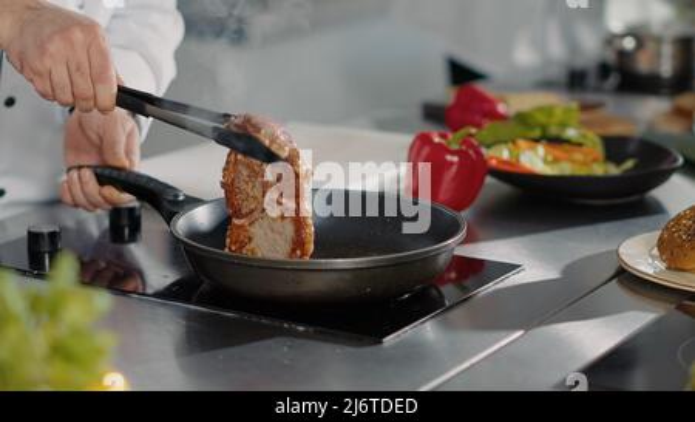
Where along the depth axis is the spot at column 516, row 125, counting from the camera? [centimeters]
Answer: approximately 223.4 centimeters
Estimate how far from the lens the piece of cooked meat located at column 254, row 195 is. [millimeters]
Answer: approximately 1710 millimeters
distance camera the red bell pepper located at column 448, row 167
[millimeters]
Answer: approximately 2023 millimeters
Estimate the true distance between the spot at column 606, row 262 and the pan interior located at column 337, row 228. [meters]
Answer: approximately 0.269 meters
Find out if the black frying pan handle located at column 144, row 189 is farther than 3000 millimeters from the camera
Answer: no
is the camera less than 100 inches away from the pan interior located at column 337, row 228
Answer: yes
